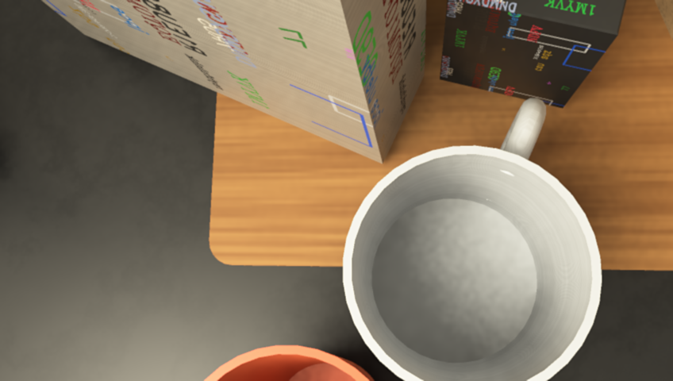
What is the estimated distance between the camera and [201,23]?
22.7 cm

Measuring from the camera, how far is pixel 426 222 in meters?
0.320

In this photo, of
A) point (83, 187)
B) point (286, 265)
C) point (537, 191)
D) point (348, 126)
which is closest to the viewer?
point (537, 191)

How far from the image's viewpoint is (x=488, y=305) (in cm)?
30.9

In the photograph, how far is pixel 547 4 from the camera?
0.787 ft

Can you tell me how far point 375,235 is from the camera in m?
0.287

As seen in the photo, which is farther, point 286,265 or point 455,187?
point 286,265

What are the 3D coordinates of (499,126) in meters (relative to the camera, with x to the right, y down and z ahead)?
(0.086, -0.034, 0.328)

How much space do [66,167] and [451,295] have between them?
227mm

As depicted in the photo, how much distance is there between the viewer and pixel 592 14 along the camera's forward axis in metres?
0.237

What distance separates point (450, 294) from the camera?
1.026 feet

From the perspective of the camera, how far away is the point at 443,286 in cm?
31.4

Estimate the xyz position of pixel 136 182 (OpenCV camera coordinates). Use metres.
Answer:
(-0.112, -0.005, 0.350)

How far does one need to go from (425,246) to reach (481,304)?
3.9 centimetres

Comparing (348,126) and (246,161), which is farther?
(246,161)

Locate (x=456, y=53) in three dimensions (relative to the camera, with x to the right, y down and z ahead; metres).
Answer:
(0.057, -0.065, 0.296)

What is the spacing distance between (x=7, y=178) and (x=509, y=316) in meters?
0.289

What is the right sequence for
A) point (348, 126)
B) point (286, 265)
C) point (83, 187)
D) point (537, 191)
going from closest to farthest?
1. point (537, 191)
2. point (348, 126)
3. point (286, 265)
4. point (83, 187)

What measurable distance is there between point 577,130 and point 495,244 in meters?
0.074

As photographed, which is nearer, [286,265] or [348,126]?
[348,126]

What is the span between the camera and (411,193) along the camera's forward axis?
275 mm

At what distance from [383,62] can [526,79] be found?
4.18 inches

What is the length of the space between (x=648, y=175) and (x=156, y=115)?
0.266 m
